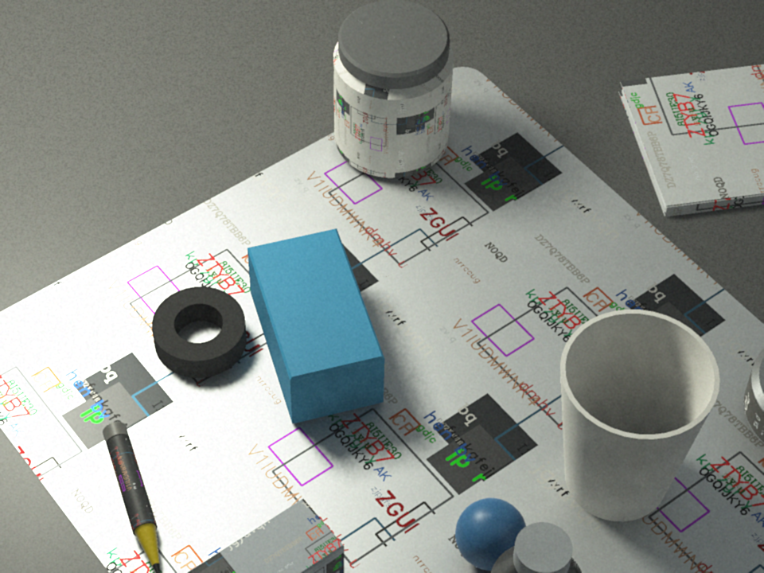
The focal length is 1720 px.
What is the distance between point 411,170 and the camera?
47.80 inches

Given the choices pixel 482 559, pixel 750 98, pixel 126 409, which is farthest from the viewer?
pixel 750 98

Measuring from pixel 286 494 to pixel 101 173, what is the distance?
301 mm

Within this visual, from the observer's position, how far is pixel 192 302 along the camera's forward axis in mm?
1128

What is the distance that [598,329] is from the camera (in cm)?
101.1

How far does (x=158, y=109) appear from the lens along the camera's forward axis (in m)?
1.26

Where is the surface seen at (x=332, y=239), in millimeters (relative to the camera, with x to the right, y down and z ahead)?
(-33, -30, 1122)

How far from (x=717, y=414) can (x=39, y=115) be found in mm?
533

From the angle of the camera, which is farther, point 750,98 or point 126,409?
point 750,98

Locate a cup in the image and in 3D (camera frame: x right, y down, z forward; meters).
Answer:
(634, 395), at (0.156, 0.067, 1.058)

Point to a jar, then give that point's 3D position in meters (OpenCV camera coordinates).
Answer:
(392, 88), at (0.007, -0.133, 1.151)

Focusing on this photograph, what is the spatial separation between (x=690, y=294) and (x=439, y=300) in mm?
170

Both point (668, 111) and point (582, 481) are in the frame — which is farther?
point (668, 111)

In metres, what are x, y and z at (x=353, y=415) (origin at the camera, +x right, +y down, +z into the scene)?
(-0.018, 0.082, 1.097)

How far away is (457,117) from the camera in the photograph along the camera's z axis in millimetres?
1262

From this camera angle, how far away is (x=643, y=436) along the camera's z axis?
0.96 meters

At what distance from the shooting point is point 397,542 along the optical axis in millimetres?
1040

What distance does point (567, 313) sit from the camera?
3.776 feet

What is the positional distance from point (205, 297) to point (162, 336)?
4.1 centimetres
